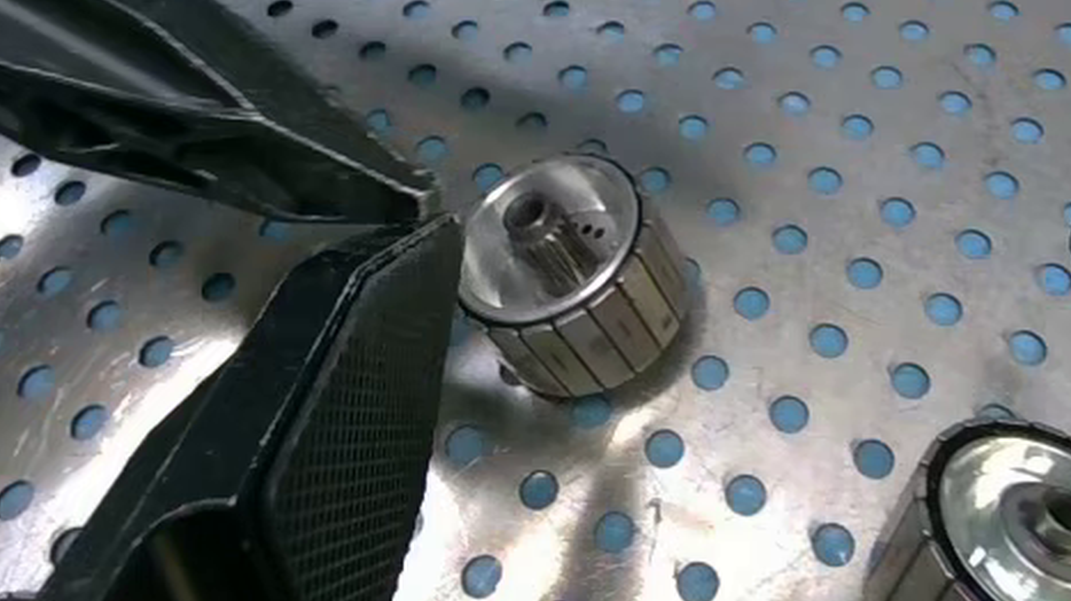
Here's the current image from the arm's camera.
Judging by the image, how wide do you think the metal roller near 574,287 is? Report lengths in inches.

1.2 inches

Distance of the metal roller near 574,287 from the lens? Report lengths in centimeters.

13.3 centimeters

